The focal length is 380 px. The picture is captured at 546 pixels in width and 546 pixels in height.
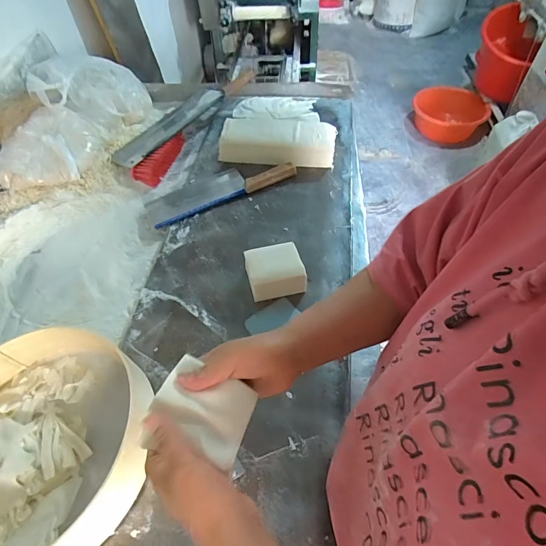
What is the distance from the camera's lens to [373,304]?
1.305 ft

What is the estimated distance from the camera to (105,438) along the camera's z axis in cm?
50.7

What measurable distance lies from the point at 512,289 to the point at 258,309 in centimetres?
43.3

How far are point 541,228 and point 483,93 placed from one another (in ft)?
7.571

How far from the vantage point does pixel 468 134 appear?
1977 millimetres

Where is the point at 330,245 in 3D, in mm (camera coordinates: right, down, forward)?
(107, -50, 697)

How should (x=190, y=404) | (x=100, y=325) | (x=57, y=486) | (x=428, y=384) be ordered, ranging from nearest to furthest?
(x=428, y=384) < (x=190, y=404) < (x=57, y=486) < (x=100, y=325)

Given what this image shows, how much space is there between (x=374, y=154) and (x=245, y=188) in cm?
140.5

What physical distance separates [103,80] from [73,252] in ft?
1.506

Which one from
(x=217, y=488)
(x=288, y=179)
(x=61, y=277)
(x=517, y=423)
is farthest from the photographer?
(x=288, y=179)

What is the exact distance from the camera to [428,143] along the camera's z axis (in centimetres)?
202.3

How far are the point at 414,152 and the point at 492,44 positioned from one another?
2.194 ft

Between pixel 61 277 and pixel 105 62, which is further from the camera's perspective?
pixel 105 62

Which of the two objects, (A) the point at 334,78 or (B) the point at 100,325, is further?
(A) the point at 334,78

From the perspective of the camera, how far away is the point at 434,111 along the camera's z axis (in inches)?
77.88

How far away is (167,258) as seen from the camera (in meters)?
0.693

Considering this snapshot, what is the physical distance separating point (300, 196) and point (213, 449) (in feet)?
1.751

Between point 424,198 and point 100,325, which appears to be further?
point 424,198

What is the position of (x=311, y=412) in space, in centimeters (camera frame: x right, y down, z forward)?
(5.3, 19.2, 52.1)

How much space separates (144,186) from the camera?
0.833 meters

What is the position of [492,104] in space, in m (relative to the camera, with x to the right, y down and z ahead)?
(1.178, -0.901, 2.015)

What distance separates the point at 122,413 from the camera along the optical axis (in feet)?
1.733

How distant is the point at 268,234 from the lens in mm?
716
